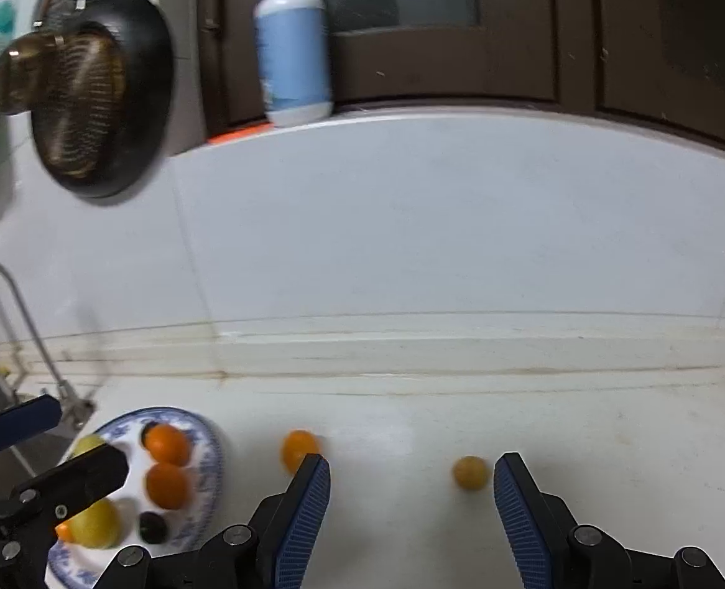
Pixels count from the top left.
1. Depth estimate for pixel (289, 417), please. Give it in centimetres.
34.3
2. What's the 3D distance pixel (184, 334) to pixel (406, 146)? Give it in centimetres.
31.6
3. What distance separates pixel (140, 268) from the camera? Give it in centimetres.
38.6
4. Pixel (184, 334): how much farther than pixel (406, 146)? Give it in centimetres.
12.3
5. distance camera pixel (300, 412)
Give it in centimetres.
34.7
